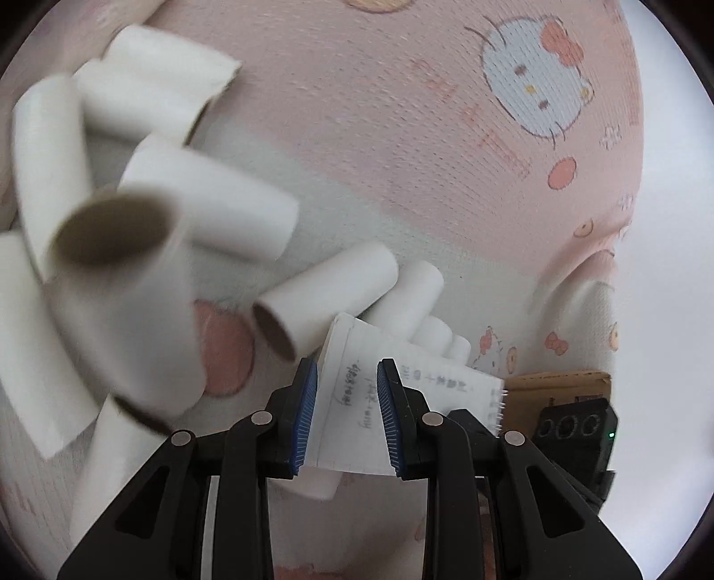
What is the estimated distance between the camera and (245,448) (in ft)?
0.205

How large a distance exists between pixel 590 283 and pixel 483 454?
57.3 cm

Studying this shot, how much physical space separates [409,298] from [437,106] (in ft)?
0.564

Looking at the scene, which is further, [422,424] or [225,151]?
[225,151]

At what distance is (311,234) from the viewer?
0.182m

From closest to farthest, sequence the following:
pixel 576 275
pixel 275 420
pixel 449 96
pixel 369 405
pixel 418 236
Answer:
pixel 275 420, pixel 369 405, pixel 449 96, pixel 418 236, pixel 576 275

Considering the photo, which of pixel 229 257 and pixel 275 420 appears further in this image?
pixel 229 257

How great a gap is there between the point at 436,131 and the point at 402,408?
235mm

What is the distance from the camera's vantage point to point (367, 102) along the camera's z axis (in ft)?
0.588

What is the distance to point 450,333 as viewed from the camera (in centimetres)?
23.2

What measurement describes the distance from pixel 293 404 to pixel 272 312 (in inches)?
2.57

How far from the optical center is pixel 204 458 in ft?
0.199

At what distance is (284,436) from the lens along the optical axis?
7.2cm

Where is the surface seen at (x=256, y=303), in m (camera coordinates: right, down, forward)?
(-0.053, 0.002, 0.142)

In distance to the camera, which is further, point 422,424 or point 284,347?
point 284,347

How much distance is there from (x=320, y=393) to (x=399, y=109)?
22.0cm

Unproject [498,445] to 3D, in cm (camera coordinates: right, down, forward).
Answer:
(4.4, 4.5, 6.7)

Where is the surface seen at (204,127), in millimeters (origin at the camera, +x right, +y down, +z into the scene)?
(-97, -111, 132)

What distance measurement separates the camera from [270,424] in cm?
7.4

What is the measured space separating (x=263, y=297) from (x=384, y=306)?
0.086 m

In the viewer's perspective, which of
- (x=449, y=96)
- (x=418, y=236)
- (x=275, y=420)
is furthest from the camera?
(x=418, y=236)

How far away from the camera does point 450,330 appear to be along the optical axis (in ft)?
0.759

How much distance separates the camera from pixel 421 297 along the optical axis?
211mm
